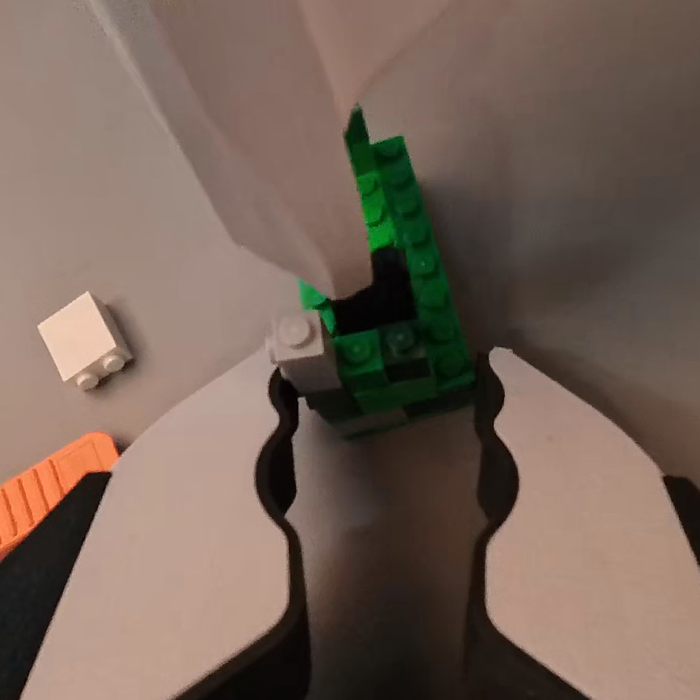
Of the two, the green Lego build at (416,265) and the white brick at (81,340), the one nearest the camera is the green Lego build.
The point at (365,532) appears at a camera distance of 140 mm.
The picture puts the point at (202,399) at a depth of 111 mm.
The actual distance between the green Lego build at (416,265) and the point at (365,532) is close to 58 mm.
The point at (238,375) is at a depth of 117 mm.
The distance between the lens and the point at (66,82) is 218 mm.
